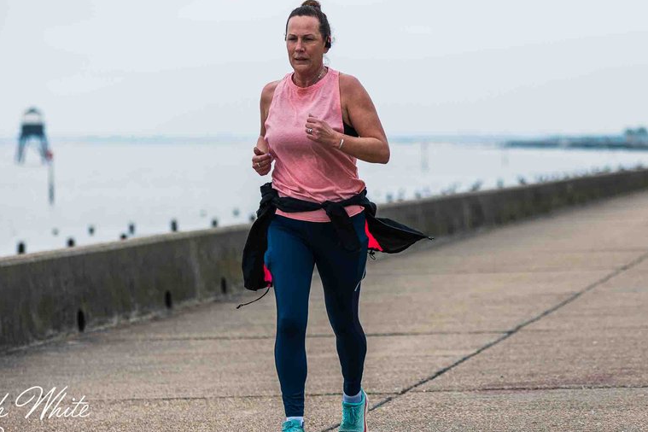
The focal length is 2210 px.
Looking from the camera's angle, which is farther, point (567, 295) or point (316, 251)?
point (567, 295)

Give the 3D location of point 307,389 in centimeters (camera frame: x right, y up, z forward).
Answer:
(-9, -98, 1240)

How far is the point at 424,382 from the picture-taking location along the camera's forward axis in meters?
12.6

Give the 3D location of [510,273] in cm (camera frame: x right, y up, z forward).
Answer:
(194, -60, 2297)

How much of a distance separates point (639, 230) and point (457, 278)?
1028cm

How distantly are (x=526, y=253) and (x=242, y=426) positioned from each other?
1640 centimetres

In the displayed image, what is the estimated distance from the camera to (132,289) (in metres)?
18.3

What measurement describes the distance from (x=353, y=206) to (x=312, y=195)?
0.21 m

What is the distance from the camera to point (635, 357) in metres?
13.5

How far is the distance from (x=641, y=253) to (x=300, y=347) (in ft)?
54.4

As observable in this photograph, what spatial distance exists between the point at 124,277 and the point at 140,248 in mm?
553

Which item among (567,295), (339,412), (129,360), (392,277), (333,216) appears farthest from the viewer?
(392,277)

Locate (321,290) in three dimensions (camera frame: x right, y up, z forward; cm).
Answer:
(-2, -73, 2150)

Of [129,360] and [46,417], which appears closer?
[46,417]

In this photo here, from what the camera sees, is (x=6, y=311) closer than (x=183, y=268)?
Yes

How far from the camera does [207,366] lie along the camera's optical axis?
14.0 metres

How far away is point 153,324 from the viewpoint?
58.3 ft

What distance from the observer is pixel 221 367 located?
1393 centimetres

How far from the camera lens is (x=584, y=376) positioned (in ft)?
41.2

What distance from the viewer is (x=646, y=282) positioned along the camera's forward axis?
67.5 ft

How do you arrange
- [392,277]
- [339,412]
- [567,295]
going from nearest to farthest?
[339,412] → [567,295] → [392,277]

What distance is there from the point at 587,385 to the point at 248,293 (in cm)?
968

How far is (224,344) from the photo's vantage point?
617 inches
